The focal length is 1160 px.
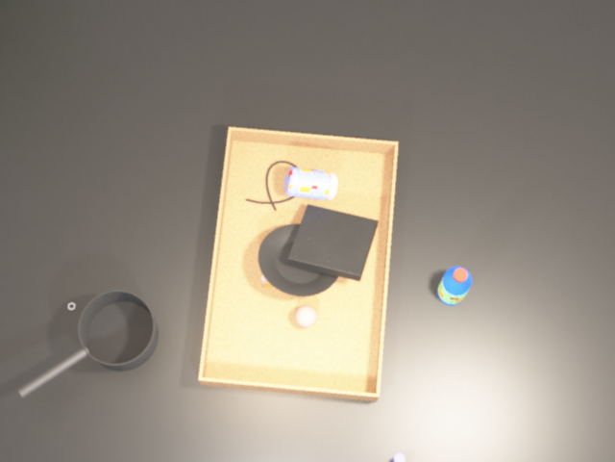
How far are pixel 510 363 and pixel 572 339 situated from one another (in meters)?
0.155

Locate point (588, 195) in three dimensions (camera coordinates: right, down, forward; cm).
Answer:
(67.1, -8.4, 276.0)

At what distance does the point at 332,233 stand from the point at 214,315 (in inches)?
12.99

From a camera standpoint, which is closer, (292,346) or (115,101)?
(292,346)

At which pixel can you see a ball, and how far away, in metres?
(306,316), 2.616 metres

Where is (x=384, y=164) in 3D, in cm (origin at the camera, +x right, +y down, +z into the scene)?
(18.6, -16.0, 277.6)

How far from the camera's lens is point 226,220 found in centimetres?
273.3

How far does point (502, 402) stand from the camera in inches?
103.15

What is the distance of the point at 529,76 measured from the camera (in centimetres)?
284.6

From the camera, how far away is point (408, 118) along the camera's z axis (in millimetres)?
2812

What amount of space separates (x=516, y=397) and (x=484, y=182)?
1.699 ft

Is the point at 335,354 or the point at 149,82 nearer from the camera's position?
the point at 335,354

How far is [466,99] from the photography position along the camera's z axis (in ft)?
9.277

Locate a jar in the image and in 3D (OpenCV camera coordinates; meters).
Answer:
(309,183), at (0.006, -0.110, 2.678)

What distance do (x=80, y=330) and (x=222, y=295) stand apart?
1.100 feet

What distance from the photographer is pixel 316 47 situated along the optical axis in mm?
2864

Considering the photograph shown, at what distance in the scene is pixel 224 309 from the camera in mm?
2673

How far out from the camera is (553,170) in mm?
2777

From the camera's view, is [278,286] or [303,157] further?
[303,157]
